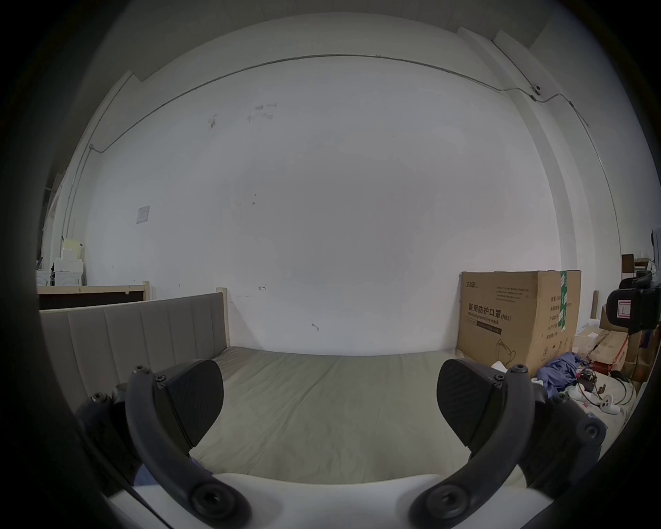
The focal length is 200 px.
i need the depth for pixel (x=446, y=233)
Roughly is fine. Write numbers in words.
One hundred nine centimetres.
Give the depth of pixel (x=410, y=123) relative to the camera. Roughly is fine. Write numbers in words.
One hundred thirteen centimetres.
Camera-to-pixel (x=208, y=206) range? Roughly is fine. Write numbers in words.
One hundred twenty-one centimetres.
From where this photo was taken, how far away is pixel (x=491, y=329)? Roughly is fine. Write numbers in words.
Seventy-four centimetres.
